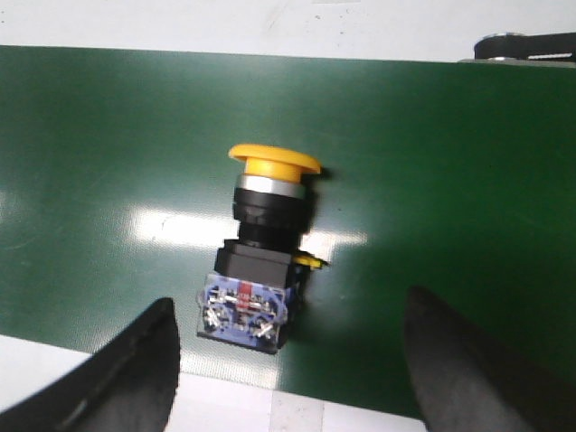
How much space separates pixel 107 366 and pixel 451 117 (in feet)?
0.538

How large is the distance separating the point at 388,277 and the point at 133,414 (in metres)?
0.126

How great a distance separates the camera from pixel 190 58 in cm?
21.6

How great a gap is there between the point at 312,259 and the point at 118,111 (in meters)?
0.122

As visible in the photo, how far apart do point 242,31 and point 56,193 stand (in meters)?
0.153

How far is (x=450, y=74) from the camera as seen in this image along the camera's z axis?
0.191 meters

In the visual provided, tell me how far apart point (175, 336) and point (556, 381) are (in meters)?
0.080

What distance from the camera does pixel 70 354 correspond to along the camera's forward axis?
11.38 inches

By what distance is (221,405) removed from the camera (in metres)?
0.268

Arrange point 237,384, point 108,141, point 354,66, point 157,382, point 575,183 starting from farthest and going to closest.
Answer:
point 237,384 → point 108,141 → point 354,66 → point 575,183 → point 157,382

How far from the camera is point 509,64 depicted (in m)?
0.187

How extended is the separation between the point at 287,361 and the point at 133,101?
14.3 cm

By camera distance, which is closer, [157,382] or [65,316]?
[157,382]

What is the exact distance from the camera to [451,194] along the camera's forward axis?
18.7 centimetres

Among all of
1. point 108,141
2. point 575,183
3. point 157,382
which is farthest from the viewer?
point 108,141

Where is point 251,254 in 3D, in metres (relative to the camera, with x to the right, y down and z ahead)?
(-0.013, 0.014, 0.166)

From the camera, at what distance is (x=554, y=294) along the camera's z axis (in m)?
0.176

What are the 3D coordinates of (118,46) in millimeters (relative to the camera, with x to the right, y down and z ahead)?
(-115, -115, 302)

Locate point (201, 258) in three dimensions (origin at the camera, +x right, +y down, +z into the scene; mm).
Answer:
(-40, 19, 205)

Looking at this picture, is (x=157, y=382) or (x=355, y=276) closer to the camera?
(x=157, y=382)

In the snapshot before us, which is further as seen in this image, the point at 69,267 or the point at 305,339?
the point at 69,267

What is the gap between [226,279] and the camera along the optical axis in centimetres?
16.5

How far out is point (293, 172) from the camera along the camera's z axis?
0.572 feet
